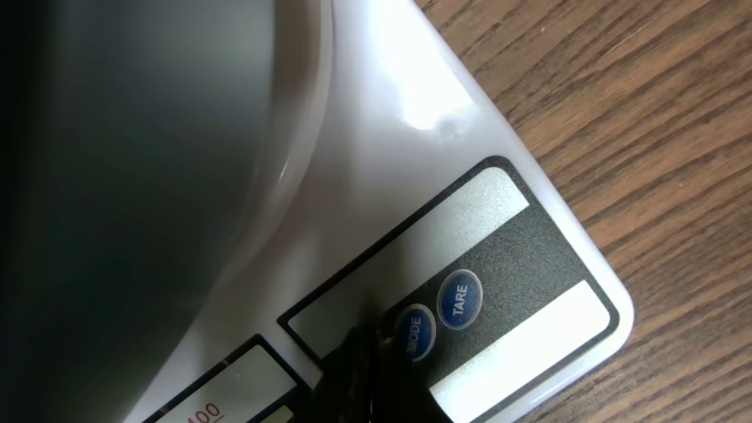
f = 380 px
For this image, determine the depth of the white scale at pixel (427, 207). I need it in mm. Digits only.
90
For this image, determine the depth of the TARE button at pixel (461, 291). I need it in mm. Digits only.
93
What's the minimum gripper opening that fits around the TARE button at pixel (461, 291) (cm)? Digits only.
1.1
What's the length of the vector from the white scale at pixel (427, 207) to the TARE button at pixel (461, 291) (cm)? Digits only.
2.3
